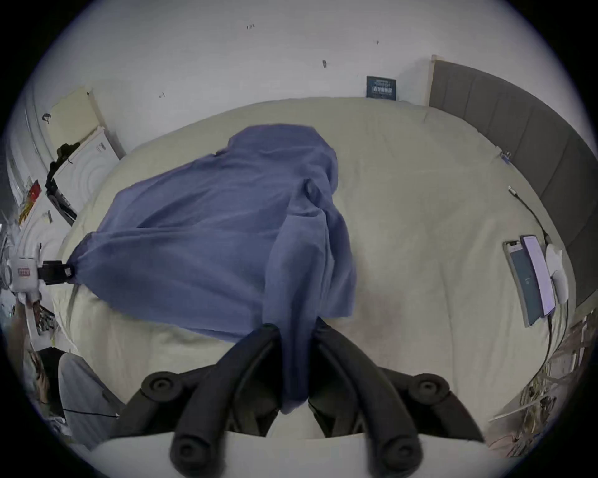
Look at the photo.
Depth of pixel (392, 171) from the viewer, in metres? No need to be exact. 0.25 metres.
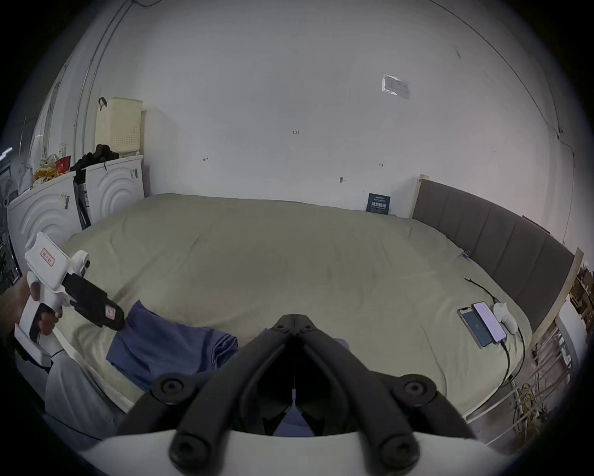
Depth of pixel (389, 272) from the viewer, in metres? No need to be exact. 0.47 metres.
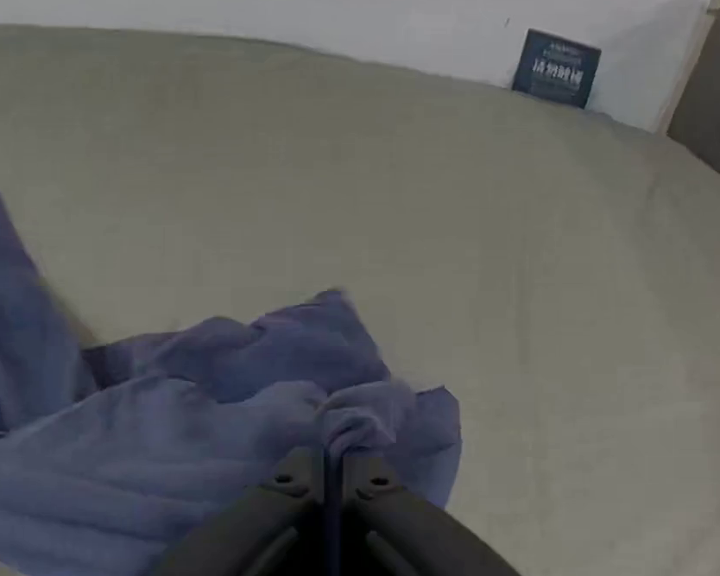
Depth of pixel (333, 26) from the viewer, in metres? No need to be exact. 0.88 metres.
